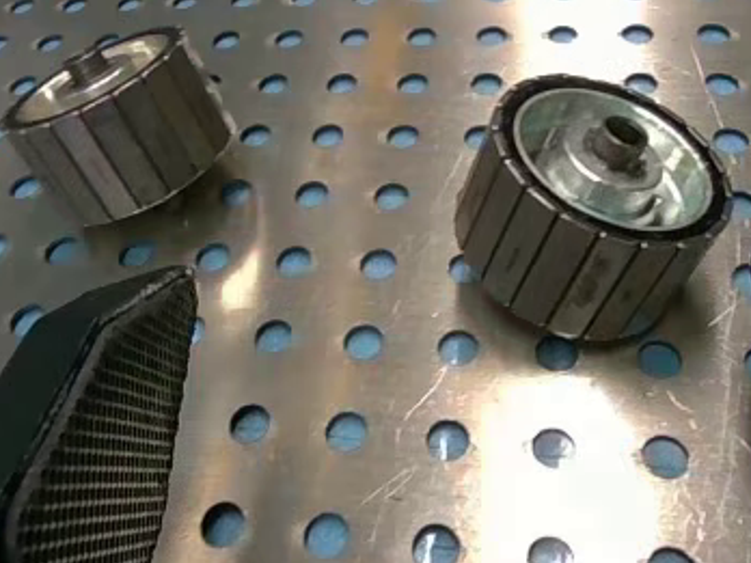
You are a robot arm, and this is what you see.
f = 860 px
What does the metal rollers located at (594, 206) measure across in mm? If it isn't there, say "n/a".
35 mm

